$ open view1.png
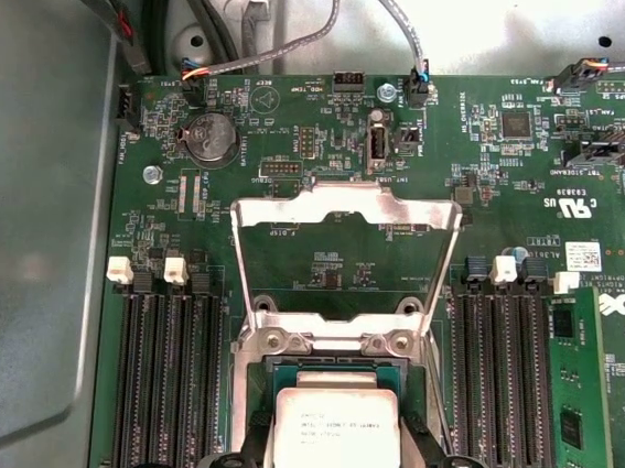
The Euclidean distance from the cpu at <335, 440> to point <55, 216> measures 12.1 cm.
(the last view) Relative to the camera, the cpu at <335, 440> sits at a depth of 14.7 cm.
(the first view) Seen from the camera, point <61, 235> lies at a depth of 14.5 cm.
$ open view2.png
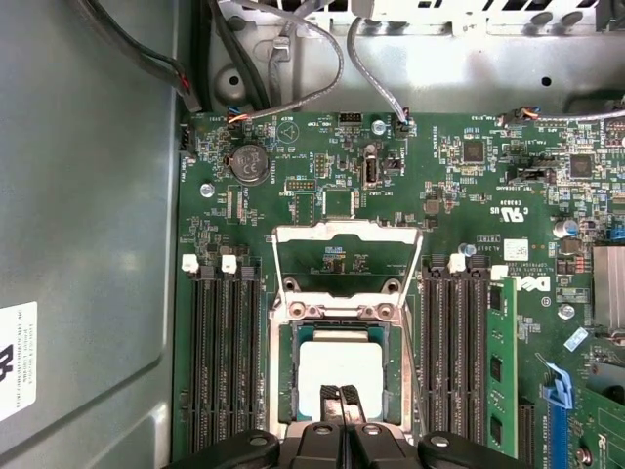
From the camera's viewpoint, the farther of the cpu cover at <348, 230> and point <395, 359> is point <395, 359>.
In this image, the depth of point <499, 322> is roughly 18.7 cm.
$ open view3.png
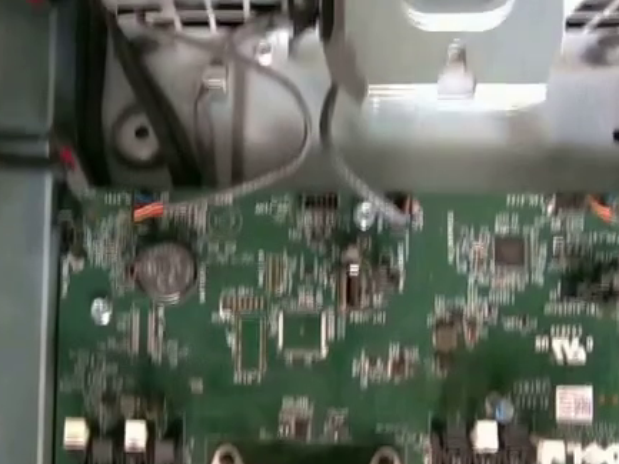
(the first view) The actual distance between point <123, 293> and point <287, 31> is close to 13.8 cm.
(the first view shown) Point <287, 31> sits 20.5 cm from the camera.
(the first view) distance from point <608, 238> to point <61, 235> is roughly 20.0 cm
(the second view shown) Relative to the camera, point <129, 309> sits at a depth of 16.9 cm.
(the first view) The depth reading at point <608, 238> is 16.9 cm.
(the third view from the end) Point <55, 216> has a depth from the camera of 14.3 cm.
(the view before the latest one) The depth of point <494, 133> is 21.1 cm.
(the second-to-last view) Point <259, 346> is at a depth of 20.9 cm.
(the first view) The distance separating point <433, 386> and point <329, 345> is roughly 4.0 cm.
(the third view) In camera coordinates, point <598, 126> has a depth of 23.1 cm.
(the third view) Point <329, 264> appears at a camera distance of 20.5 cm.
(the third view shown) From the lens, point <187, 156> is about 21.7 cm away.
